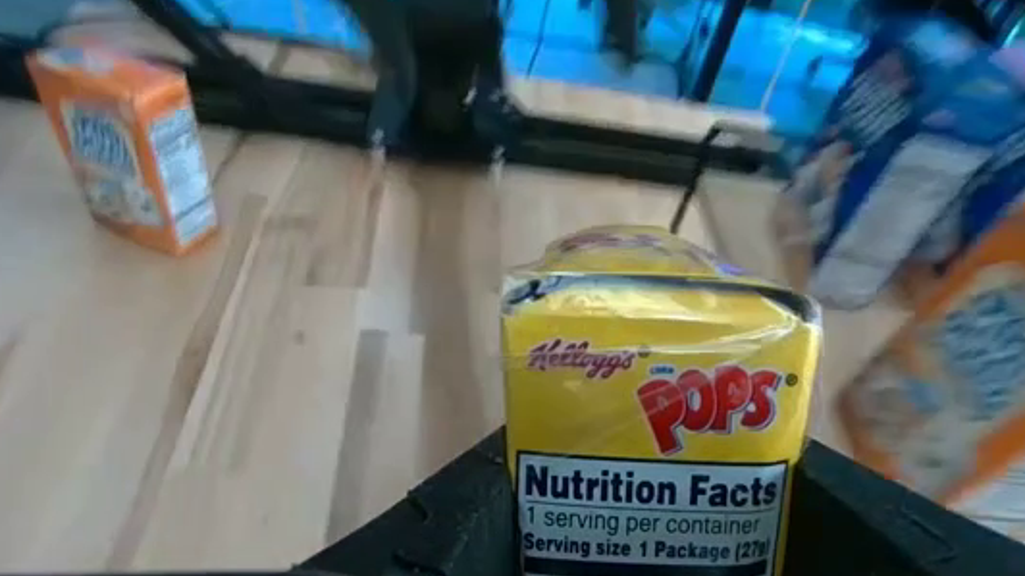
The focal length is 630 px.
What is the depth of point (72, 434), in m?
0.34
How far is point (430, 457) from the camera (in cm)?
38.4
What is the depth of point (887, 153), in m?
0.27
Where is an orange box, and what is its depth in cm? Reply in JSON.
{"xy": [116, 101], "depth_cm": 35.9}
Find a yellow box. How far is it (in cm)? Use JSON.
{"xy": [663, 345], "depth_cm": 7.8}
